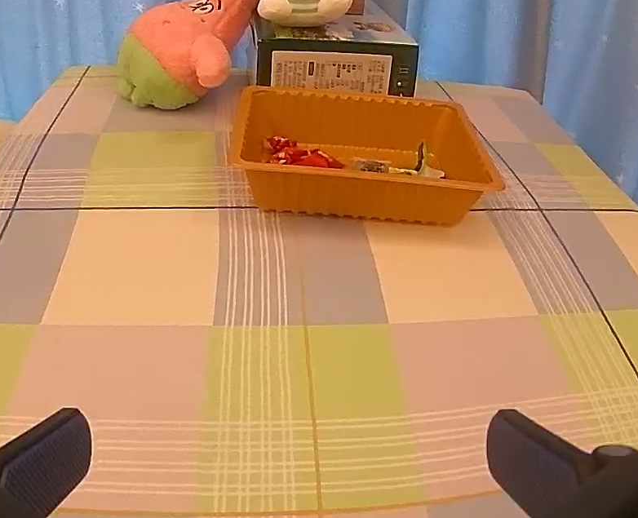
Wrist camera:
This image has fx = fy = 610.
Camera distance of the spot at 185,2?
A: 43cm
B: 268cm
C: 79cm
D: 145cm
C
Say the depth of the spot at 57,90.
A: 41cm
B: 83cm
B
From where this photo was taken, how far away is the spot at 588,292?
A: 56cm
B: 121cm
A
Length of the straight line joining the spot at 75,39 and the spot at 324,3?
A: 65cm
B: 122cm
A
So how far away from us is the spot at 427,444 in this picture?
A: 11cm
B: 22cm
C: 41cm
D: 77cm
C
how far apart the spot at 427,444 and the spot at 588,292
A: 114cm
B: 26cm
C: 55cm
B
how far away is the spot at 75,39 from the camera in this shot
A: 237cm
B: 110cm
B
